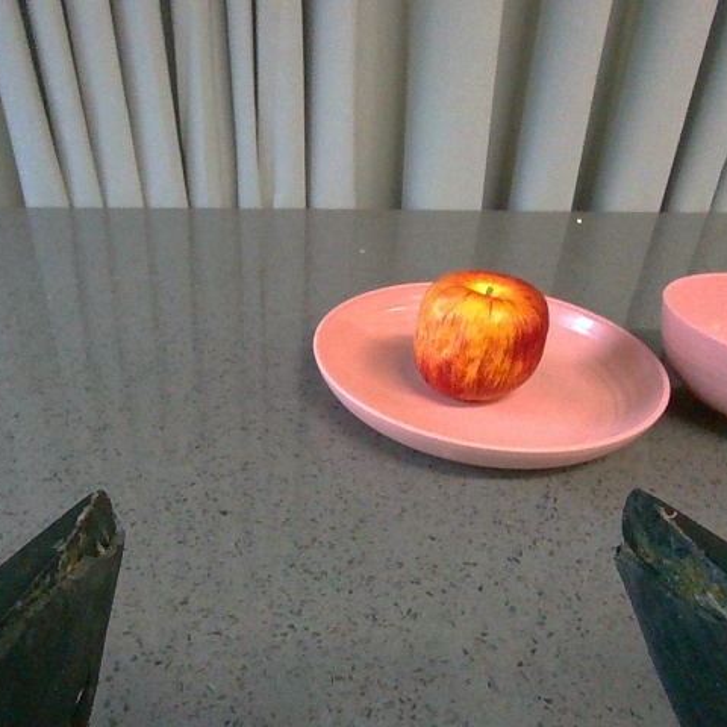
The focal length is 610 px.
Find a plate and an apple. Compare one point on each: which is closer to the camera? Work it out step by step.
Plate: pixel (599, 386), depth ~ 35.1 cm
Apple: pixel (483, 321), depth ~ 30.0 cm
Depths: 30.0 < 35.1
Answer: apple
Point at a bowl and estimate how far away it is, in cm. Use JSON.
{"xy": [723, 318], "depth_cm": 37.8}
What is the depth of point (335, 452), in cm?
30.3
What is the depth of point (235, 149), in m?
0.70
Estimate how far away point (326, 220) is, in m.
0.68
